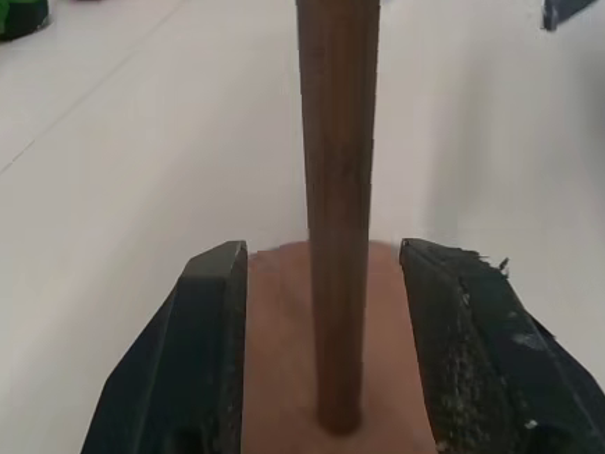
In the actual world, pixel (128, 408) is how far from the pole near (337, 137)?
In the real scene, pixel (128, 408) and the pole near (337, 137) are separated by 4.9 centimetres, point to point.
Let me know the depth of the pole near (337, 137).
The pole near (337, 137) appears at a camera distance of 8.6 centimetres.
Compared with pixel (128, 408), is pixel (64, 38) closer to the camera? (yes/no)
No
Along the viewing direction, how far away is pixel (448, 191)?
The range from the camera to pixel (448, 191) is 24.0 centimetres.
